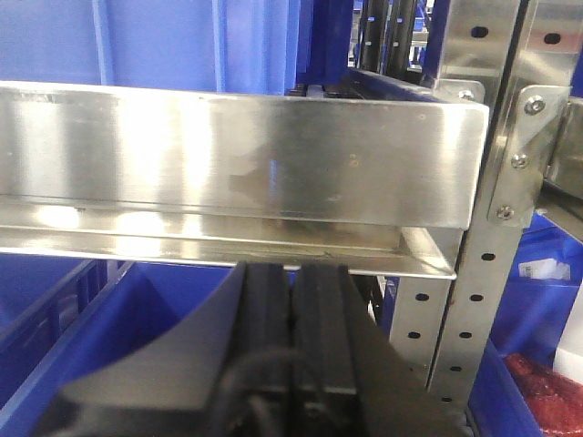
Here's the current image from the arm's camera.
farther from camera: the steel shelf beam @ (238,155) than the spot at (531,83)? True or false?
False.
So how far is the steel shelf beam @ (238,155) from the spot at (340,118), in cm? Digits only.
5.7
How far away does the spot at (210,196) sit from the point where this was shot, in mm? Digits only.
252
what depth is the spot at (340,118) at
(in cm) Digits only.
23.4
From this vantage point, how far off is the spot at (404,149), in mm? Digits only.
240
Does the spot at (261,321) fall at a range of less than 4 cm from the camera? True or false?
False.
